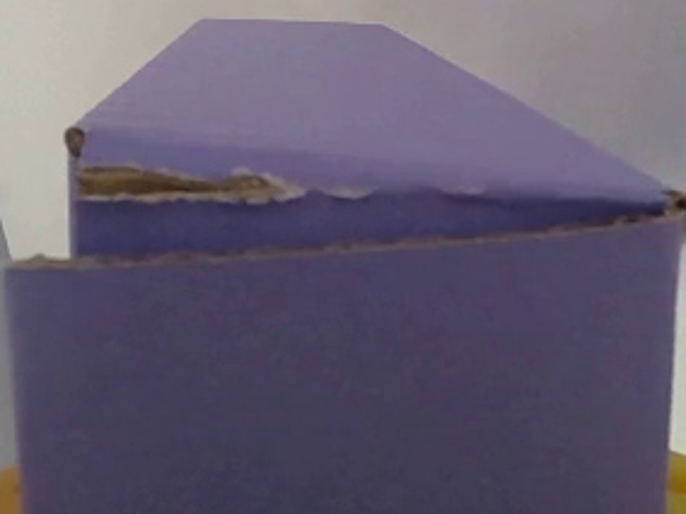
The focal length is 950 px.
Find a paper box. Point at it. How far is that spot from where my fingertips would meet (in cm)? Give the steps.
Where the fingertips would meet: pixel (377, 494), depth ≈ 9.4 cm
Paper box: pixel (344, 360), depth ≈ 5.7 cm
Forward = object depth - fingertip depth = 5.7 - 9.4 = -3.7 cm
Right of the fingertips ≈ -0.2 cm
Down from the fingertips ≈ -2.2 cm
Total distance = √(forward² + right² + down²) = √((-3.7)² + (-0.2)² + (-2.2)²) = 4.3 cm
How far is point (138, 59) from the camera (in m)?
0.422
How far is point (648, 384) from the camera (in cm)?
6.0
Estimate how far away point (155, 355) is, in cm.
5.5
